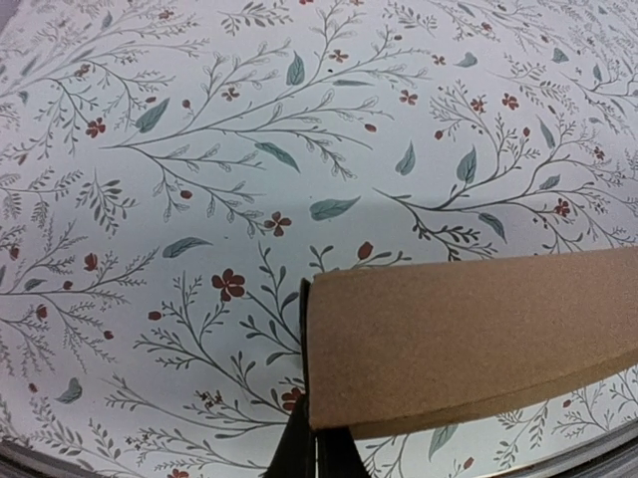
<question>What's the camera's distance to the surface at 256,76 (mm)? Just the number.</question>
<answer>228</answer>
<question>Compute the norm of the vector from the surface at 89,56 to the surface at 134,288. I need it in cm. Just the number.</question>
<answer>22.2</answer>
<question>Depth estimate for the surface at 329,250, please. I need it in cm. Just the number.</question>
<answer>19.9</answer>
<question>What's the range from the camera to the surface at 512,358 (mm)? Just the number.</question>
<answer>80</answer>
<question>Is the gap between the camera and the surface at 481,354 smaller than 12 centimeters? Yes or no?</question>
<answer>Yes.</answer>
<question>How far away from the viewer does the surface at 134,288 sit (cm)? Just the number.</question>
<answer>18.8</answer>
